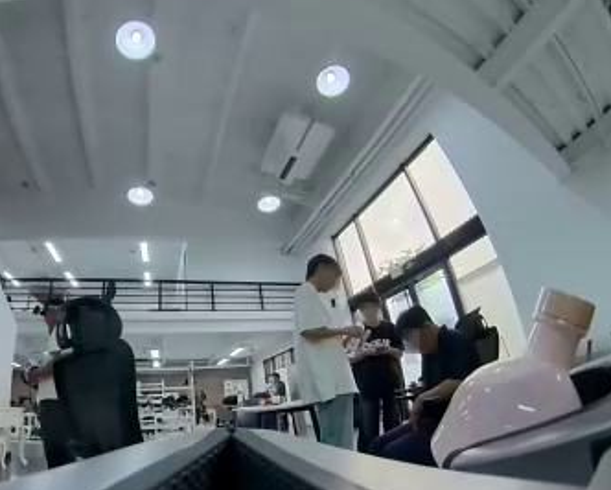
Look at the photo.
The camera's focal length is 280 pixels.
What's the camera depth reading for the point at column 205, row 164? In m, please. -> 6.02 m
If I drew a straight line from the point at column 13, row 214 to the point at column 238, row 282, how long would it be? In m, please. -> 5.73 m
4 m: is the point at column 321, row 128 farther than that from the camera? (Y/N) -> Y
So how far is the point at column 69, row 65 from the point at column 321, row 128? In m, please. -> 4.64 m
Tell me how far into the scene the point at column 69, row 65 sits, measured from the camera. In m, please. -> 3.35 m
please estimate depth for the point at column 238, row 282
In m, please. -> 6.70 m
